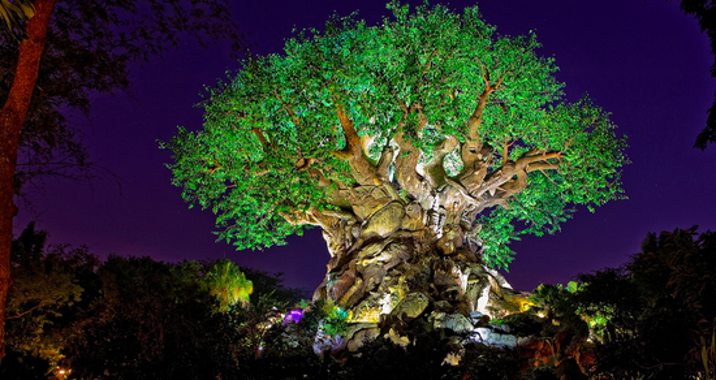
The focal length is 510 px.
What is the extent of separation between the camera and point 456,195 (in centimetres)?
1699

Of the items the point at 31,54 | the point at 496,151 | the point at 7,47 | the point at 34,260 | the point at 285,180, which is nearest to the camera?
the point at 31,54

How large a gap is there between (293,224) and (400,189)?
3788mm

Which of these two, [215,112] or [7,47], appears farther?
[215,112]

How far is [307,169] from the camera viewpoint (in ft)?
47.8

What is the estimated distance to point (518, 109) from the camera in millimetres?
16492

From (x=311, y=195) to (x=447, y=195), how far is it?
16.1ft

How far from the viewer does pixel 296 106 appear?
48.8 ft

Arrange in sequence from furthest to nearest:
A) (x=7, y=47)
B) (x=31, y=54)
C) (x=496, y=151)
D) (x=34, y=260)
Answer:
(x=496, y=151), (x=34, y=260), (x=7, y=47), (x=31, y=54)

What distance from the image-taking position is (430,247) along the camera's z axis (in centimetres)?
1604

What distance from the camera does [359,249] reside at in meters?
16.3

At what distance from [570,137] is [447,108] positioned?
14.1 ft

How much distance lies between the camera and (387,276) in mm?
15649

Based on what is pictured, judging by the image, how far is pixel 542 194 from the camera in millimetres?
18464

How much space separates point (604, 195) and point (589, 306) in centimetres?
751

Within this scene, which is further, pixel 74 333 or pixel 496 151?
pixel 496 151

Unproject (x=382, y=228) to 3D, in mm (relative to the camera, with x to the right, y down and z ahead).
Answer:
(790, 1229, 16517)

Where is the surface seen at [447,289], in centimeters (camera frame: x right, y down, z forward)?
(269, 299, 1536)

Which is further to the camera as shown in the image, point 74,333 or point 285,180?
point 285,180

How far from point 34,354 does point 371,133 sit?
9.65 m

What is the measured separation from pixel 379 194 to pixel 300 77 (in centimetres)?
451

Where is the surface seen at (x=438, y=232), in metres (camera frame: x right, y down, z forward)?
(2.60, 1.36, 16.48)

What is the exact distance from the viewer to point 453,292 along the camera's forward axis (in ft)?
50.3
